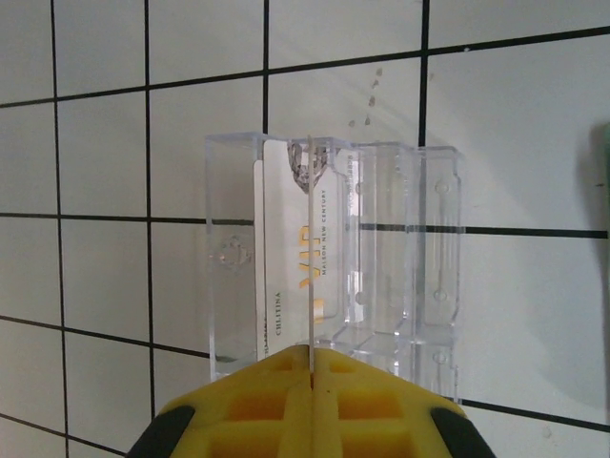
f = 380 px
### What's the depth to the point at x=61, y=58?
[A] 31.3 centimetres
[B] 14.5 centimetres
[A]

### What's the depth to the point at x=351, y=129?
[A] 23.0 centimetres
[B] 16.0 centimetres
[A]

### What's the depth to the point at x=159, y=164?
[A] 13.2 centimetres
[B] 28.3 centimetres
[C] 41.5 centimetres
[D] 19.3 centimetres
[B]

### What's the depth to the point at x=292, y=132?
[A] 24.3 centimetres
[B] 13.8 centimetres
[A]

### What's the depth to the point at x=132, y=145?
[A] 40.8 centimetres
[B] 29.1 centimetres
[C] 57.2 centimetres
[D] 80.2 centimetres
[B]

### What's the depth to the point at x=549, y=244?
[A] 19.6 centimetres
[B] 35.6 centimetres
[A]

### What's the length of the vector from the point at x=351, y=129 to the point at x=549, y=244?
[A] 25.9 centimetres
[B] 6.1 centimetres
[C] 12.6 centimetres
[C]

